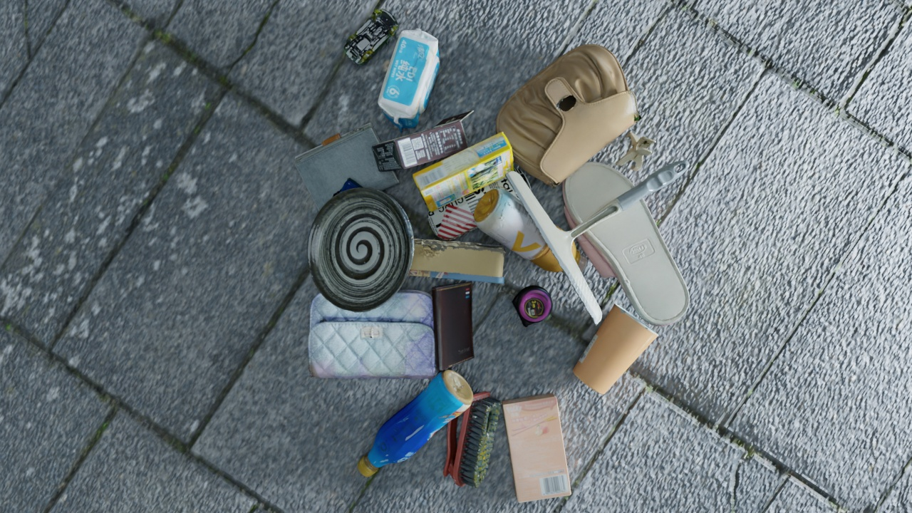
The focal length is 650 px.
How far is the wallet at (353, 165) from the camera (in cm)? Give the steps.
Edges: (300, 176), (378, 141)
Actual size ~ 13.0 cm
Apparent size = sqrt((378 - 300)**2 + (176 - 141)**2) = 85 px
Distance from the camera = focal length * actual size / apparent size = 650 * 13.0 / 85 = 99.4 cm
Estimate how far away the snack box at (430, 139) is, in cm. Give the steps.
Edges: (372, 148), (473, 111)
Actual size ~ 15.4 cm
Apparent size = sqrt((473 - 372)**2 + (148 - 111)**2) = 108 px
Distance from the camera = focal length * actual size / apparent size = 650 * 15.4 / 108 = 92.7 cm
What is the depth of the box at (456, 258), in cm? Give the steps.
Edges: (412, 257), (504, 265)
Actual size ~ 13.6 cm
Apparent size = sqrt((504 - 412)**2 + (265 - 257)**2) = 92 px
Distance from the camera = focal length * actual size / apparent size = 650 * 13.6 / 92 = 96.1 cm
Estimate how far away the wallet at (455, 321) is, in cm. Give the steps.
Edges: (451, 284), (457, 364)
Actual size ~ 12.0 cm
Apparent size = sqrt((457 - 451)**2 + (364 - 284)**2) = 80 px
Distance from the camera = focal length * actual size / apparent size = 650 * 12.0 / 80 = 97.5 cm
